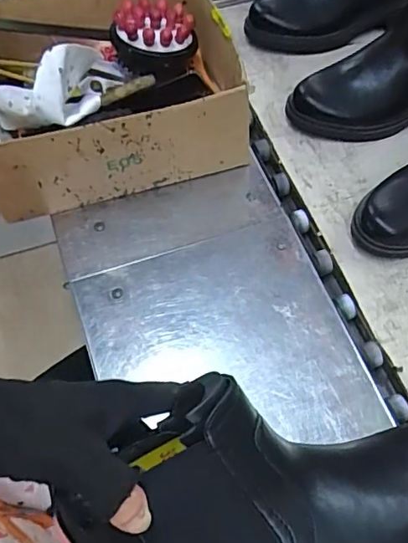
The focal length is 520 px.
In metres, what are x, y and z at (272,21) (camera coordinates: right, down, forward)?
(0.093, -0.327, 0.711)

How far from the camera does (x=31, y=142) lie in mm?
482

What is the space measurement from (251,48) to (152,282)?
0.403m

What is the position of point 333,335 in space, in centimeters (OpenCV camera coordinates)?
(12.1, 6.0, 47.7)

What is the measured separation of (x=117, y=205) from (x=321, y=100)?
0.270 meters

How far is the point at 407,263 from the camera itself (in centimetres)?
54.7

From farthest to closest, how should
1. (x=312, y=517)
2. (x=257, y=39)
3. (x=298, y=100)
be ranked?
(x=257, y=39)
(x=298, y=100)
(x=312, y=517)

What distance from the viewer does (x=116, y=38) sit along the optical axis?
0.585 meters

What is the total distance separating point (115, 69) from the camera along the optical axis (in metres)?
0.627

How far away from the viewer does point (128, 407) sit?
303 millimetres

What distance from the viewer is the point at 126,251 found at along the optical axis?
54.6 centimetres

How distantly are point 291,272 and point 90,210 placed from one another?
223 millimetres

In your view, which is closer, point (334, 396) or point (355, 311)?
point (334, 396)

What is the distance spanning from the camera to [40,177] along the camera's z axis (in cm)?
52.1

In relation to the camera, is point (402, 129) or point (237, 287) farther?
point (402, 129)

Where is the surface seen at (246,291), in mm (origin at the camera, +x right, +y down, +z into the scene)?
(43, 21, 510)

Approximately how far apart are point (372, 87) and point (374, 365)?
0.337 m

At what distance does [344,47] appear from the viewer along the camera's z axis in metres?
0.722

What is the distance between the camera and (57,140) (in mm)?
485

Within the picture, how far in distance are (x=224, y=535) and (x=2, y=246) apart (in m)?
1.277

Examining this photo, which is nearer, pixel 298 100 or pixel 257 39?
pixel 298 100

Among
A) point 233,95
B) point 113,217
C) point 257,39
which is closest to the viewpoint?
point 233,95

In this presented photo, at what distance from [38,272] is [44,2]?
915 millimetres
